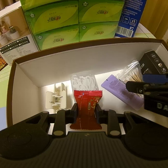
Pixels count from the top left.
the box located at (57, 67) observed depth:
18.5 cm
pixel (88, 157) observed depth:
4.0 cm
pixel (34, 55) observed depth:
14.1 cm
